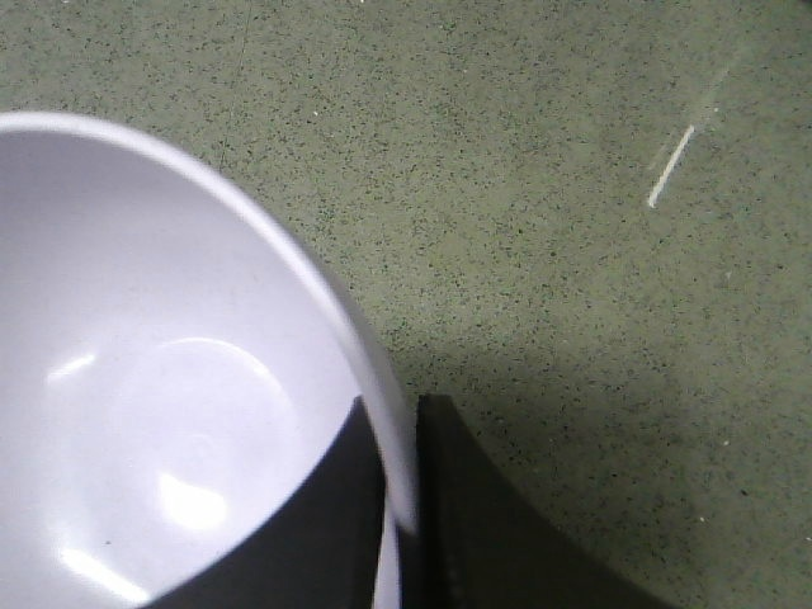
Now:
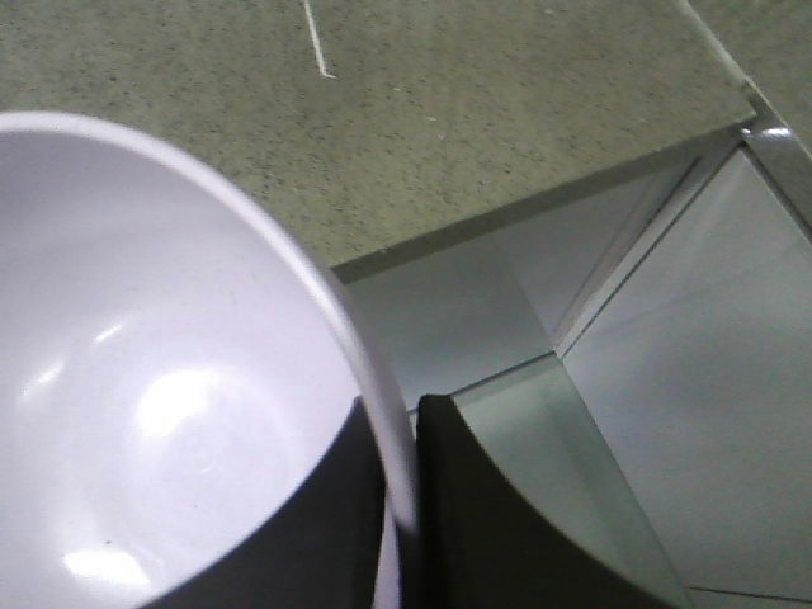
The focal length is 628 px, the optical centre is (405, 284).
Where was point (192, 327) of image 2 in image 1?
moved
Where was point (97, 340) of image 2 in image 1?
moved
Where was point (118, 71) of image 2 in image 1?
[559, 246]
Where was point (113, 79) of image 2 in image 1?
[551, 254]
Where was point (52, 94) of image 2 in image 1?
[482, 248]
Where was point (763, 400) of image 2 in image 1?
out of view
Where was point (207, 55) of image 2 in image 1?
[664, 263]
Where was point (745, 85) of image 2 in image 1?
out of view
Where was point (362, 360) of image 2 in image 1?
moved
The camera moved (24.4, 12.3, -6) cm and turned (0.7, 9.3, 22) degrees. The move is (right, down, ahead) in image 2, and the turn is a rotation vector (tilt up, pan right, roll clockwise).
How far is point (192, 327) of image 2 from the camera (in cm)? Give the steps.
Match in image 1: it moved, so can't triangulate
Estimated depth ≈ 14.7 cm
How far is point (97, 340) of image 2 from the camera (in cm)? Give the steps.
Match in image 1: it moved, so can't triangulate
Estimated depth ≈ 15.1 cm
